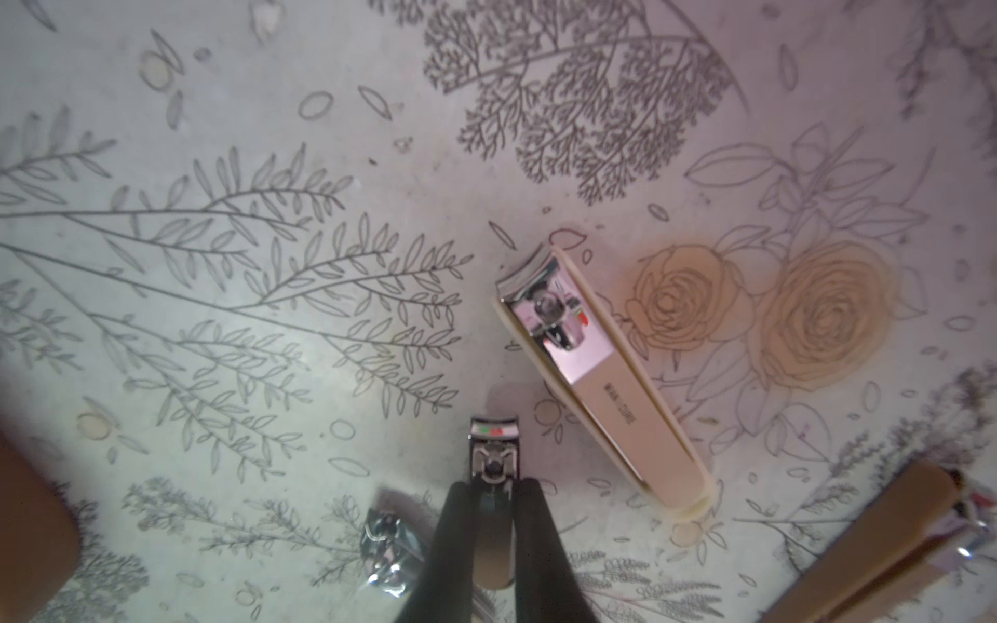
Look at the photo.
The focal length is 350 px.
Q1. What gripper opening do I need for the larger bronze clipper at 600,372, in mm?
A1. 19 mm

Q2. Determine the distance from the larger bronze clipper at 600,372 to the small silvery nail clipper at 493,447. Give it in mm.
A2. 36 mm

